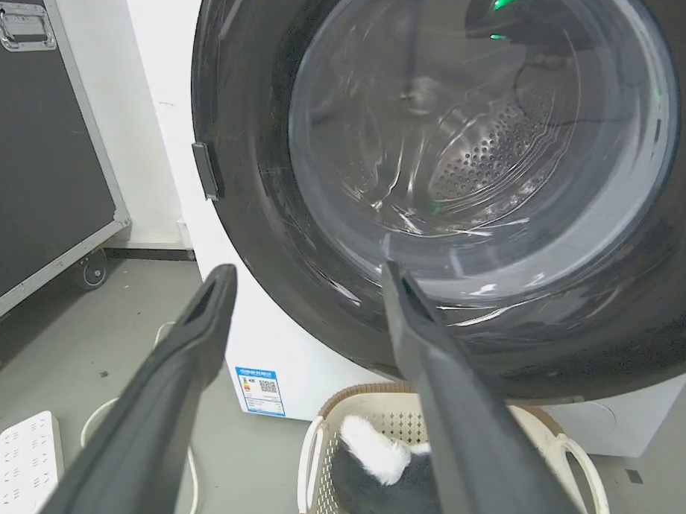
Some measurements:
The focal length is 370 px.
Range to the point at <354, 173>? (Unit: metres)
0.411
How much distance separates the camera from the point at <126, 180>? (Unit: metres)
1.064
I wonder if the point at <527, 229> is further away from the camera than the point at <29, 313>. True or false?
false
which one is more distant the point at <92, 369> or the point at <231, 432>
point at <92, 369>
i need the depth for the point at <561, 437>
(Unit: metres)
0.424
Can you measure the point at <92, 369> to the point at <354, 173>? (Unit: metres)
0.768
